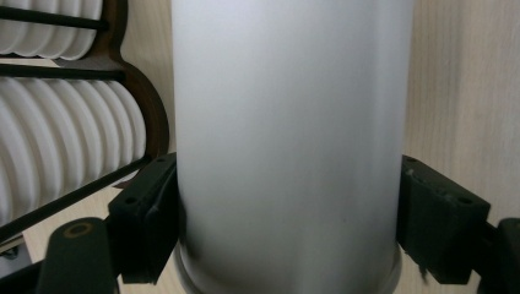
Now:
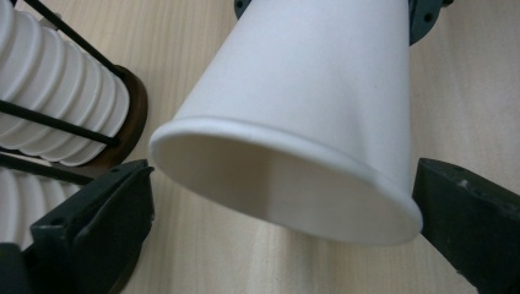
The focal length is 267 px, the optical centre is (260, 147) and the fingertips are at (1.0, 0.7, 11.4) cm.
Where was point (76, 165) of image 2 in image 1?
[77, 59]
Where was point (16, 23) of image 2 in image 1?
out of view
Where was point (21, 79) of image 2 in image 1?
out of view
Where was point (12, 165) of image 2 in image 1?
[15, 73]
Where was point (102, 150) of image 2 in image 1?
[94, 37]
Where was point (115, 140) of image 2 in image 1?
[103, 23]
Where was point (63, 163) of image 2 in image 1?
[64, 58]
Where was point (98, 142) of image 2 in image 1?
[87, 29]
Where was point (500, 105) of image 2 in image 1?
out of view
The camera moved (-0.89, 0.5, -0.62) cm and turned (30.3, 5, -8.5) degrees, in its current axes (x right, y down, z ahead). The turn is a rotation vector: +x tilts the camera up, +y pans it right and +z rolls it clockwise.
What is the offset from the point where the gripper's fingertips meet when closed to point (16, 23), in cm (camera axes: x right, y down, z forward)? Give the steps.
In image 1: out of view, so can't triangulate
Depth ~ 15.0 cm
Right of the camera = (x - centre x) * depth / focal length = (16 - 260) * 15.0 / 267 = -13.7 cm
Down from the camera = (y - centre y) * depth / focal length = (23 - 147) * 15.0 / 267 = -7.0 cm
Offset = (right, down, depth) - fingertips = (-13.7, -7.0, 15.0) - (1.0, 0.7, 11.4) = (-14.7, -7.7, 3.6) cm
Between the fingers? no
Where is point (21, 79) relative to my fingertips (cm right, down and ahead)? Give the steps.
In image 1: out of view, so can't triangulate
Depth ~ 14.9 cm
Right of the camera = (x - centre x) * depth / focal length = (21 - 260) * 14.9 / 267 = -13.3 cm
Down from the camera = (y - centre y) * depth / focal length = (79 - 147) * 14.9 / 267 = -3.8 cm
Offset = (right, down, depth) - fingertips = (-13.3, -3.8, 14.9) - (1.0, 0.7, 11.4) = (-14.3, -4.5, 3.5) cm
Between the fingers? no
